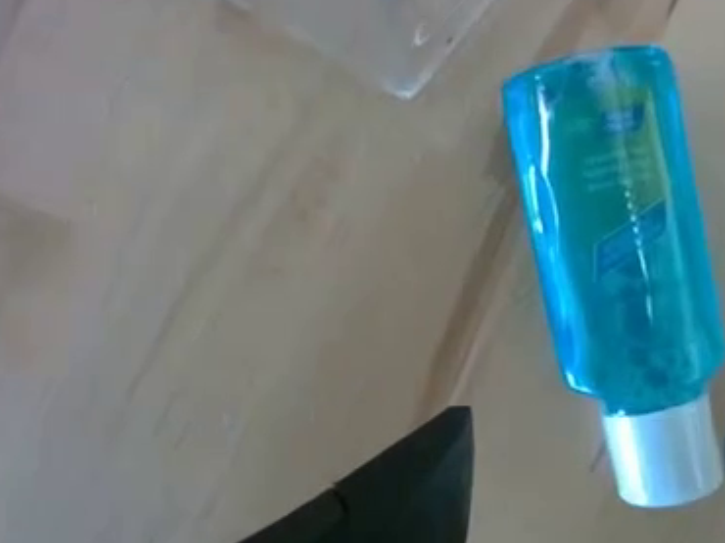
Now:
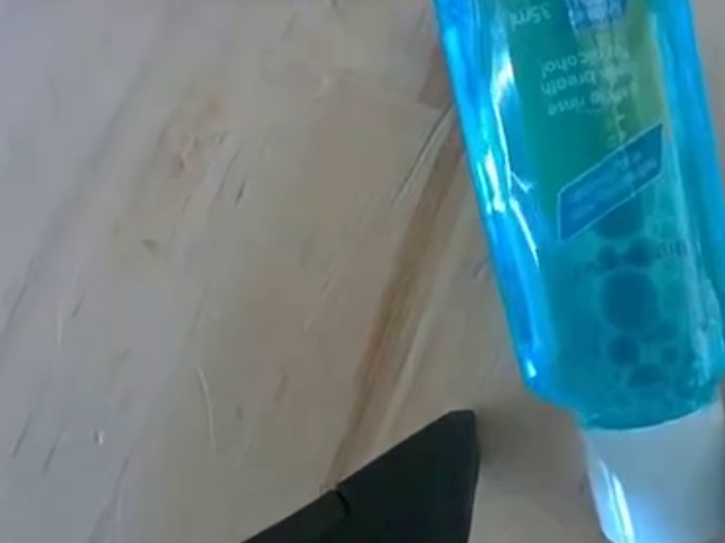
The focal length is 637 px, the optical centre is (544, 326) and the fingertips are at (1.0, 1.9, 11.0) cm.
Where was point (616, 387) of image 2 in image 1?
[633, 383]
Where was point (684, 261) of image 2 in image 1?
[681, 295]
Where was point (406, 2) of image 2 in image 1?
[479, 105]
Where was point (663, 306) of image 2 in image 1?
[666, 326]
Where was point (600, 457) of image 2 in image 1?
[617, 436]
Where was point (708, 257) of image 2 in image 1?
[697, 292]
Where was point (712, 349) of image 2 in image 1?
[701, 357]
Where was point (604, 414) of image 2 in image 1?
[624, 403]
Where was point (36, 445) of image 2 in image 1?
[171, 428]
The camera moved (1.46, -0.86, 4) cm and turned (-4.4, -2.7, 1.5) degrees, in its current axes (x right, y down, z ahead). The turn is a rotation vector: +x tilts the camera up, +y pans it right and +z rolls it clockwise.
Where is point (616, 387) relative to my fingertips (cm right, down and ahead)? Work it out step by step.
Match in image 1: (633, 383)
Lens distortion: small
With the camera's turn undone = (633, 383) rotated by (4.4, 2.7, -1.5) degrees = (664, 331)
Disparity in y = 331 - 387 = -56 px
Pixels from centre = 331 - 326 = 5 px
Depth = (focal length · move down - pixels from centre · move ahead) / disparity = (637 · (-0.86) - 5 · 4) / (-56) = (-547.82 - 20) / (-56) = -567.82 / (-56) = 10.1 cm
Right of the camera = (x - centre x) · depth / focal length = (616 - 544) · 10.1 / 637 = 1.1 cm
Down from the camera = (y - centre y) · depth / focal length = (387 - 326) · 10.1 / 637 = 1.0 cm
Offset = (right, down, depth) - fingertips = (1.1, 1.0, 10.1) - (1.0, 1.9, 11.0) = (0.1, -0.9, -0.9) cm
Between the fingers? maybe
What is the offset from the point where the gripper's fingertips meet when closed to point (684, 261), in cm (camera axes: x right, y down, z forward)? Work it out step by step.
Match in image 1: (681, 295)
Lens distortion: small
With the camera's turn undone = (681, 295) rotated by (4.4, 2.7, -1.5) degrees = (712, 241)
Disparity in x = 712 - 684 = 28 px
Pixels from centre = 712 - 544 = 168 px
Depth = (focal length · move right - pixels from centre · move ahead) / disparity = (637 · 1.46 - 168 · 4) / 28 = (930.02 - 672) / 28 = 258.02 / 28 = 9.2 cm
Right of the camera = (x - centre x) · depth / focal length = (684 - 544) · 9.2 / 637 = 2.0 cm
Down from the camera = (y - centre y) · depth / focal length = (261 - 326) · 9.2 / 637 = -0.9 cm
Offset = (right, down, depth) - fingertips = (2.0, -0.9, 9.2) - (1.0, 1.9, 11.0) = (1.0, -2.8, -1.8) cm
Between the fingers? no
